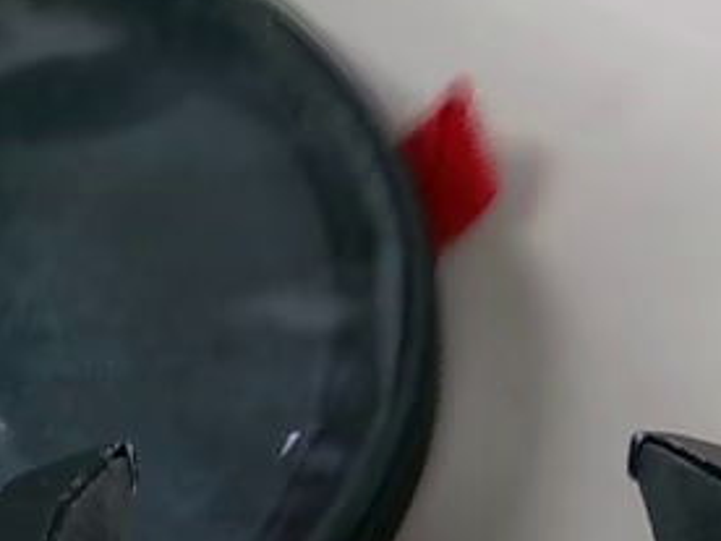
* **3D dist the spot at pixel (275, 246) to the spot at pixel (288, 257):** 3 mm.
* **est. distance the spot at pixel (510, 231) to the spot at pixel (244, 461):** 64 mm.
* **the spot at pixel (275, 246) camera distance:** 174 mm.
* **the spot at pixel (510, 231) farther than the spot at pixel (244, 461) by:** 32 mm.
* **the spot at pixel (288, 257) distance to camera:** 172 mm.
